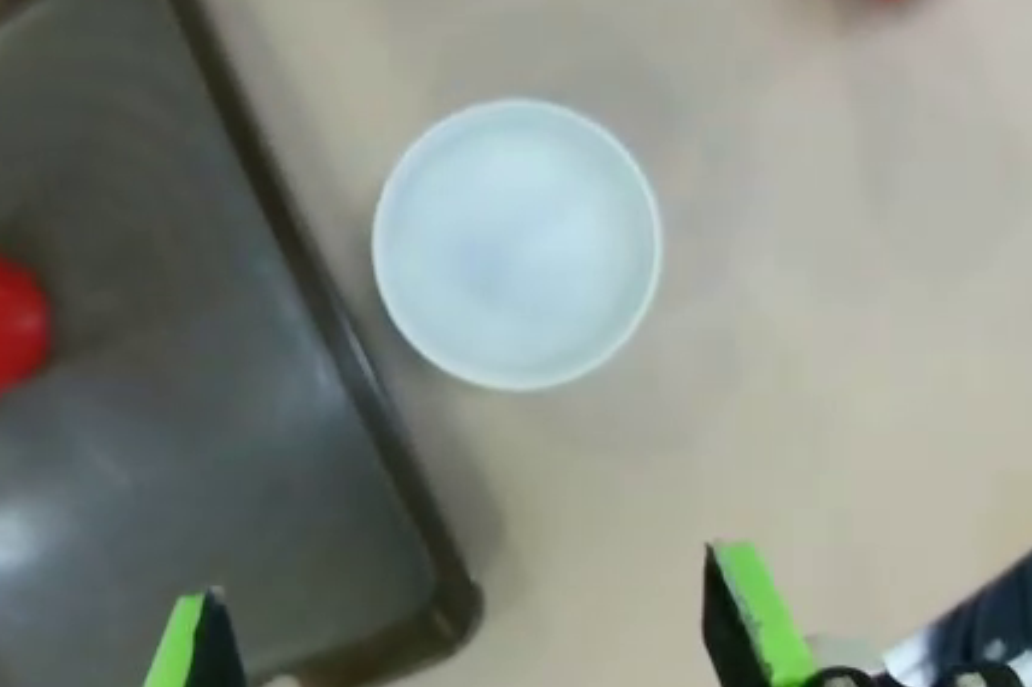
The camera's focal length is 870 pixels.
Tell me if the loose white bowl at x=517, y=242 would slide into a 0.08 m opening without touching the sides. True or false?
False.

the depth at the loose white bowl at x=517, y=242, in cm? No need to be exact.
38 cm.

